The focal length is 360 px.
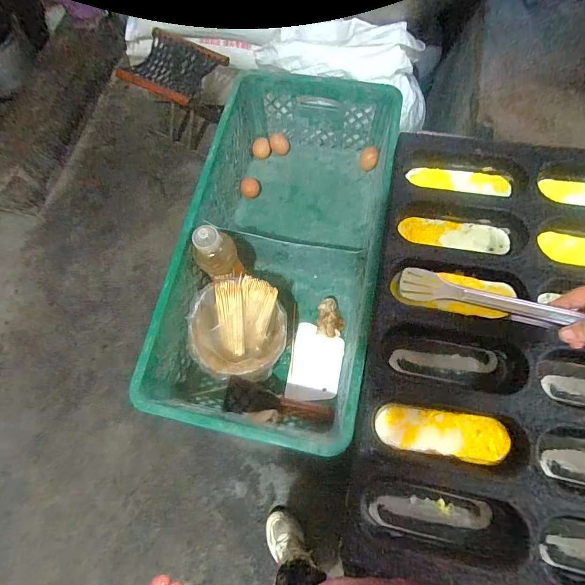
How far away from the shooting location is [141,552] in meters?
1.103

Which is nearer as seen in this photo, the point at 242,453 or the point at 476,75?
the point at 476,75

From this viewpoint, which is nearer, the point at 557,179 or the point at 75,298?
the point at 557,179

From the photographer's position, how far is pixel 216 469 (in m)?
1.131

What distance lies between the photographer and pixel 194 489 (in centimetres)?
113.6

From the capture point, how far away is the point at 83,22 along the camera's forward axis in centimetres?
160.2

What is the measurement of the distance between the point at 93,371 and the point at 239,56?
50.85 inches

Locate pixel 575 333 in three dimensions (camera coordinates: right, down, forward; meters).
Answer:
(0.310, 0.045, 0.393)

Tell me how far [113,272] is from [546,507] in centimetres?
142.5

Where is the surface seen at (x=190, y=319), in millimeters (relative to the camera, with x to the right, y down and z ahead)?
(-176, 47, 619)

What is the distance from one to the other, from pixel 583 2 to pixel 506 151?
46.9cm

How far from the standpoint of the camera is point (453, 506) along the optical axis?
441 mm

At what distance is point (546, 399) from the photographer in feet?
1.437

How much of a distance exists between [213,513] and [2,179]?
1.476 m

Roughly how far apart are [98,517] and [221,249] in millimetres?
1086

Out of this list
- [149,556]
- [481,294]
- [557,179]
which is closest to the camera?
[481,294]

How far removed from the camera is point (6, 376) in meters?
1.290

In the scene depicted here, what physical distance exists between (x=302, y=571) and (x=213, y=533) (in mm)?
329

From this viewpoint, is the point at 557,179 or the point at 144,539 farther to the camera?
the point at 144,539

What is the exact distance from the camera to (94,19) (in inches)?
64.41

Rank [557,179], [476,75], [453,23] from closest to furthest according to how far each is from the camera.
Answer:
[557,179] → [476,75] → [453,23]

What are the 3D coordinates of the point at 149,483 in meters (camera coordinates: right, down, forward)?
(-0.462, 0.615, 1.156)

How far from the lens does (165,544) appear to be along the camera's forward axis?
1.097 metres
